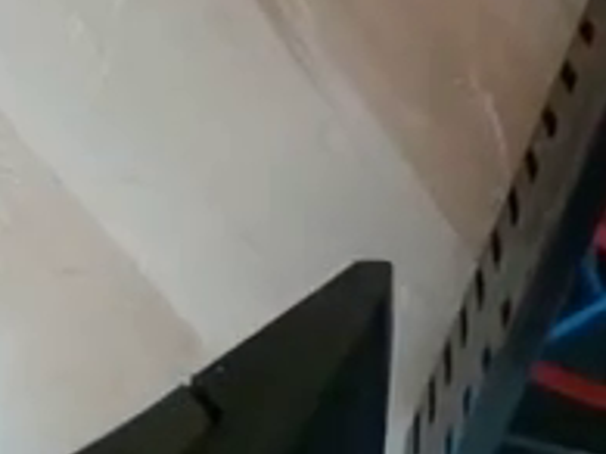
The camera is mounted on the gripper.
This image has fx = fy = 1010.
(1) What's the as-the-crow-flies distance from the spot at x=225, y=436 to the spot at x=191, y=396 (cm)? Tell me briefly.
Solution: Approximately 0.7 centimetres.
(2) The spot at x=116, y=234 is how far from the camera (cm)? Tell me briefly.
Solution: Around 16.2 centimetres.
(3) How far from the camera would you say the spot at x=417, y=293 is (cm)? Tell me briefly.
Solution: 16.9 centimetres or so.
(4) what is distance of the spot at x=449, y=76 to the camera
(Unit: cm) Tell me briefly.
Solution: Roughly 15.3 centimetres from the viewpoint.
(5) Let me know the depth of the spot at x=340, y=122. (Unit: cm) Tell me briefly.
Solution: About 15.6 centimetres from the camera.
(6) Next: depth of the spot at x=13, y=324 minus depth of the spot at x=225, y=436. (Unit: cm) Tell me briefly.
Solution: 9.9 centimetres more distance.
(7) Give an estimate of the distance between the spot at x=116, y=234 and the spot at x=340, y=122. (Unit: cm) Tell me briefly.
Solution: It comes to 3.8 centimetres.
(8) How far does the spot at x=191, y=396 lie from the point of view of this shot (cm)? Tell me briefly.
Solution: Depth: 7.6 centimetres.
